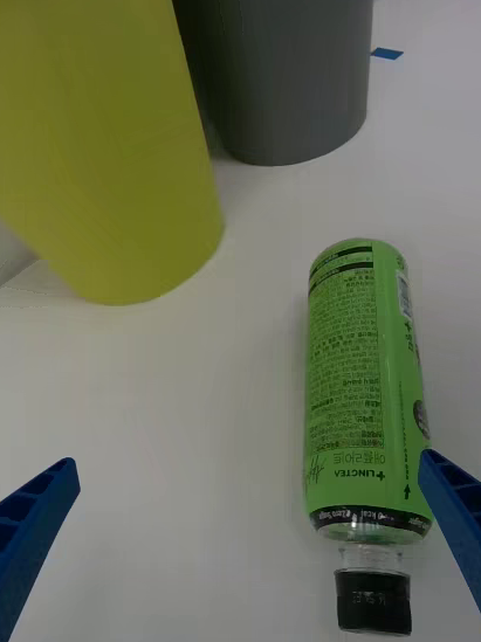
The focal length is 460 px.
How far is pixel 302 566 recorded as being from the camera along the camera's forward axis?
22.8 centimetres

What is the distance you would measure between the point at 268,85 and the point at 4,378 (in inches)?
12.86

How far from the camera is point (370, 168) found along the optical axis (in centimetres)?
41.9

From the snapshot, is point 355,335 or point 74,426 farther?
point 74,426

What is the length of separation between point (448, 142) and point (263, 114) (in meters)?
0.168

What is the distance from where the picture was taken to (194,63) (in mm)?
412

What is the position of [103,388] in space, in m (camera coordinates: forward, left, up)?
(0.341, 0.101, -0.050)

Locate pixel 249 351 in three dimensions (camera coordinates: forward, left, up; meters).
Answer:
(0.325, -0.007, -0.022)

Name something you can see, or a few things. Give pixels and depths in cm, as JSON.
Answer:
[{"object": "bottle", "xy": [365, 394], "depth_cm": 21.7}]

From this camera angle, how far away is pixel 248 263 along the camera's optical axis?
0.383 metres

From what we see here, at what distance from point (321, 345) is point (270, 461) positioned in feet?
0.251

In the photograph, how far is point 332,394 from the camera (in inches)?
8.87

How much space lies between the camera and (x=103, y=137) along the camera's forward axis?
274 millimetres

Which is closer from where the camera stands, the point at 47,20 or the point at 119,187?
the point at 47,20

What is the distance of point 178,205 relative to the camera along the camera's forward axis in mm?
343

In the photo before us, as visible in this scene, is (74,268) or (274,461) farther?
(74,268)

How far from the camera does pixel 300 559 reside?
23.1 centimetres

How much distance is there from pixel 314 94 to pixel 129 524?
0.365 meters
